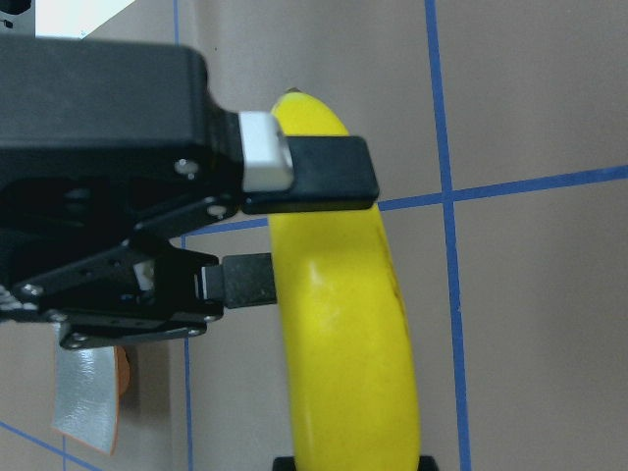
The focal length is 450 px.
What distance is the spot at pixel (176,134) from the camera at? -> Approximately 9.8 centimeters.
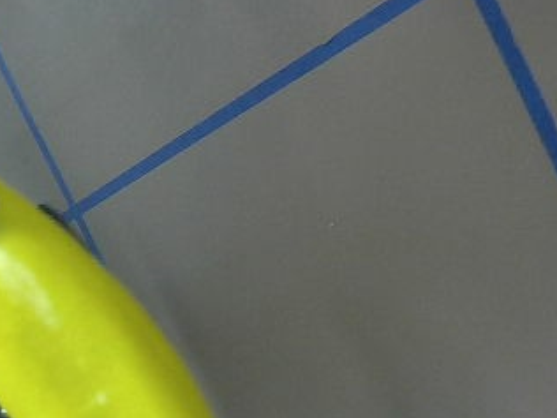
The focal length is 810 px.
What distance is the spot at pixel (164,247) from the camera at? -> Approximately 61.8 centimeters.
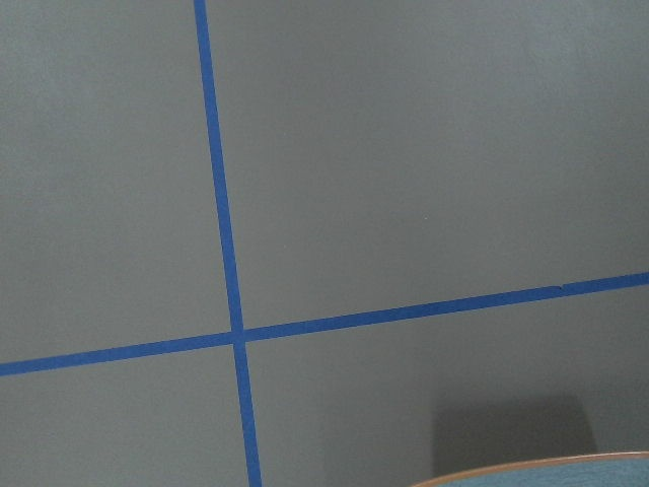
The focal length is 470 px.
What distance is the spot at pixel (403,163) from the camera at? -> Approximately 40.2 centimeters.
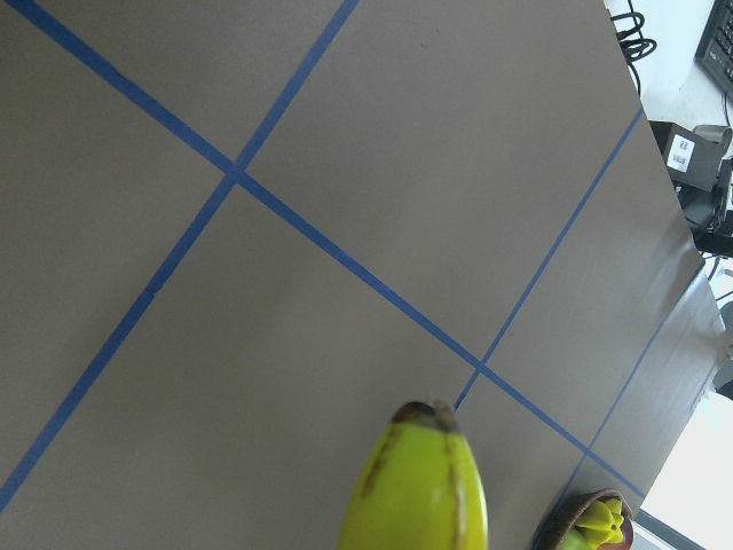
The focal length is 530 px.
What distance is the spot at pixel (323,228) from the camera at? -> Approximately 44.8 centimeters.
